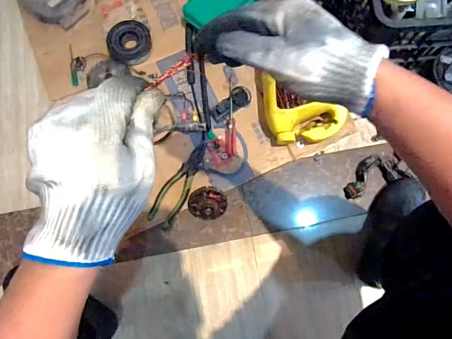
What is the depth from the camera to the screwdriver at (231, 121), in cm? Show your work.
Edge pixels: (229, 75), (233, 158)
Actual size across the line of sight ≈ 19.3 cm
Size in pixels = √((233 - 229)² + (158 - 75)²) = 83 px
Focal length ≈ 370 px
Distance from the camera = focal length × actual size / size in pixels = 370 × 19.3 / 83 = 86.0 cm
